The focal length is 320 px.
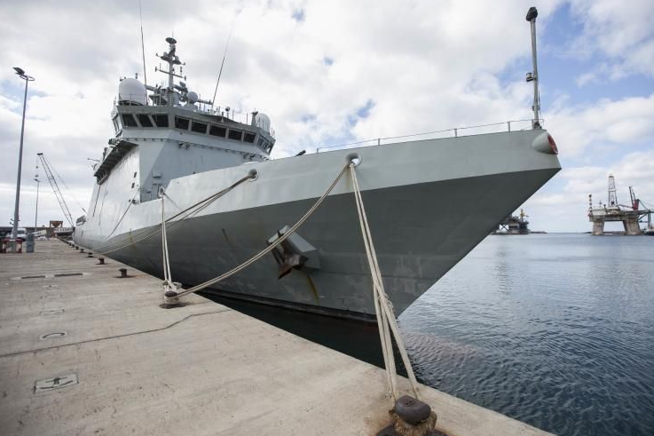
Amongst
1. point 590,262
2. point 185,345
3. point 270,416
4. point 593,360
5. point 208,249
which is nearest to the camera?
point 270,416

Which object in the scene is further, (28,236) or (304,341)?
(28,236)

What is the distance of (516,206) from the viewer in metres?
4.70

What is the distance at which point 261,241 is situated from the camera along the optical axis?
645cm

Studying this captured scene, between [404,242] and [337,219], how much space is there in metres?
1.21

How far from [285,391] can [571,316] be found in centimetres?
998

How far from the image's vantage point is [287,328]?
6.66 m

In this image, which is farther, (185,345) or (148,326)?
(148,326)

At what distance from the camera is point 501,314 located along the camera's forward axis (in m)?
8.97

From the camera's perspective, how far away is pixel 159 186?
1003cm

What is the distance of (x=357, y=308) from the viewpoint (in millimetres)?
6162

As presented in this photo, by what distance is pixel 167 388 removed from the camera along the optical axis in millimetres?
2340

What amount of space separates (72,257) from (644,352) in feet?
63.3

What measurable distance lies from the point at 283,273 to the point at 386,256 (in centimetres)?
188

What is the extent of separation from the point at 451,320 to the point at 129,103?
44.9 ft

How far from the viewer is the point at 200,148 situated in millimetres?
10777

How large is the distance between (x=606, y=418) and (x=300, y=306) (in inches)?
200

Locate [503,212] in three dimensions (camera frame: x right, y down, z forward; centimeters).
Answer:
(269, -8, 472)

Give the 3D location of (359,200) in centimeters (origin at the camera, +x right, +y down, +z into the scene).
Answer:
(45, -23, 423)

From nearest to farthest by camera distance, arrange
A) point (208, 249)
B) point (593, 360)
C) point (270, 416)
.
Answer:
1. point (270, 416)
2. point (593, 360)
3. point (208, 249)

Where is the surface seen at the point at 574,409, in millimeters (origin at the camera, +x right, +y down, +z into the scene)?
(3313, 2565, 4136)

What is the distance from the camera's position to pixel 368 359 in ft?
18.3
